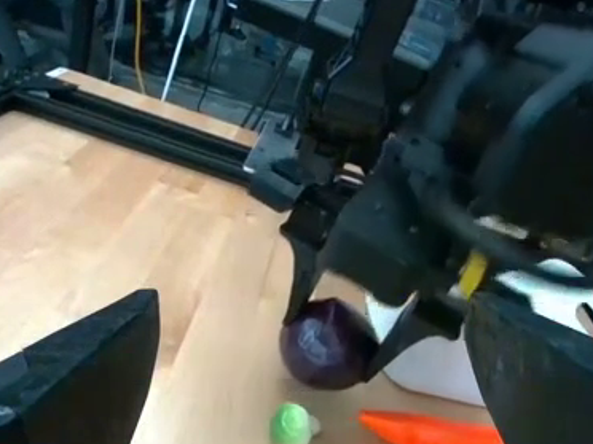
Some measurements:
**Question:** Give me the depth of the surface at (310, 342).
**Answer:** 33.2 cm.

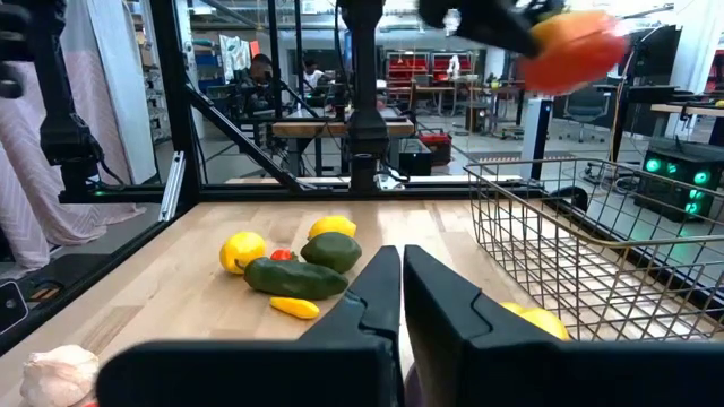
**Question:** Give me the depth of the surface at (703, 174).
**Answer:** 219.3 cm.

